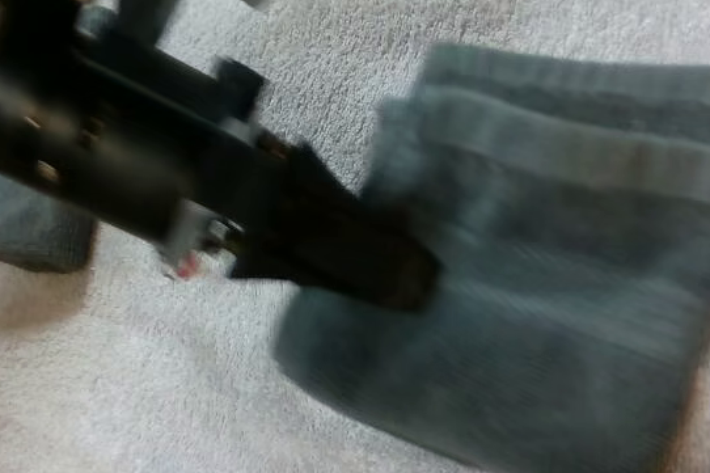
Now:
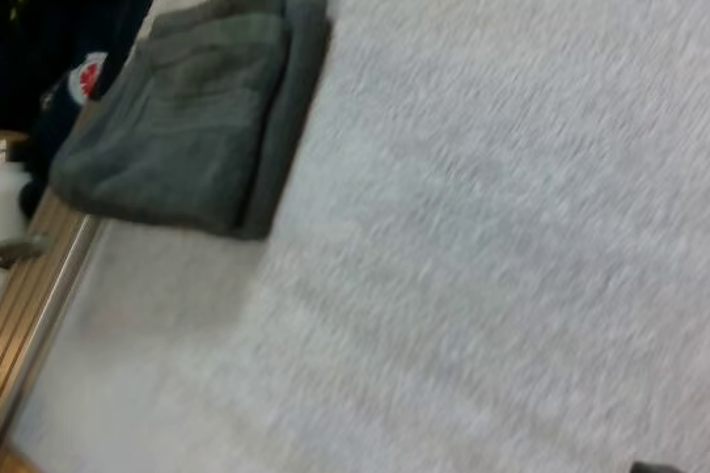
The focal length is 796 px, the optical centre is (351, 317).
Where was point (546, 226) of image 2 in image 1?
hidden
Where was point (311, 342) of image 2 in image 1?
[153, 365]
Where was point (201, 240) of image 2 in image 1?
[26, 275]
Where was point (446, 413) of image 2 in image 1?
[294, 415]
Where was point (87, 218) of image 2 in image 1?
out of view
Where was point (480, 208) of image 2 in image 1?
hidden
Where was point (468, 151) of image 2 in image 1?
hidden
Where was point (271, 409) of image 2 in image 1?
[122, 439]
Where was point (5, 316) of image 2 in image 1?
out of view
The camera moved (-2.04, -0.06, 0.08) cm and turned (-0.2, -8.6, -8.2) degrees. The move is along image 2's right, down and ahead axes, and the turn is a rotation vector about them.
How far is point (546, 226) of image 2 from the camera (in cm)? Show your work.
In image 1: hidden, so can't triangulate
Depth by eye ≈ 35.2 cm
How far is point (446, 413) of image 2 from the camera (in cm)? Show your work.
In image 1: (294, 415)
Lens distortion: small
Corrected for the turn = (294, 415) rotated by (0.2, 8.6, 8.2) degrees = (400, 412)
Disparity in x = 400 - 446 = -46 px
Pixels from centre = 400 - 351 = 49 px
Depth = (focal length * move right - pixels from centre * move ahead) / disparity = (796 * (-2.04) - 49 * 0.08) / (-46) = (-1623.84 - 3.92) / (-46) = -1627.76 / (-46) = 35.4 cm
